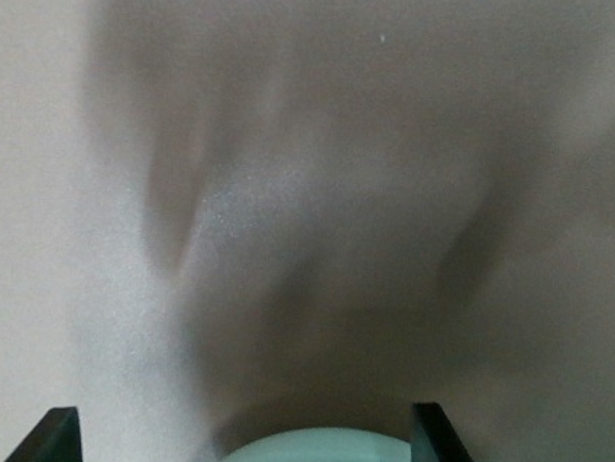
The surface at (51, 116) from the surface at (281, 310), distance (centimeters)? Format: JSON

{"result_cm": 9.2}

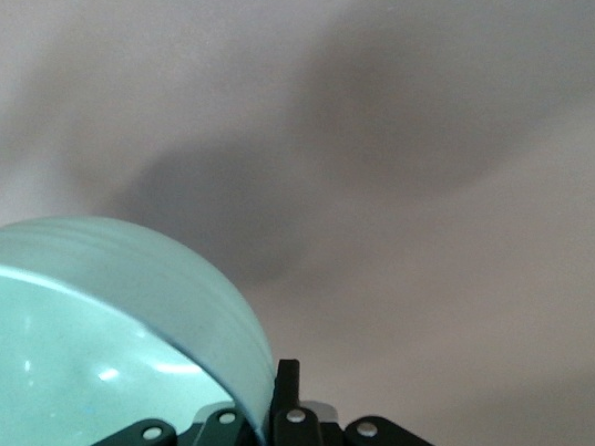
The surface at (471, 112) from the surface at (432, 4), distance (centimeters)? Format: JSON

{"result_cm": 7.1}

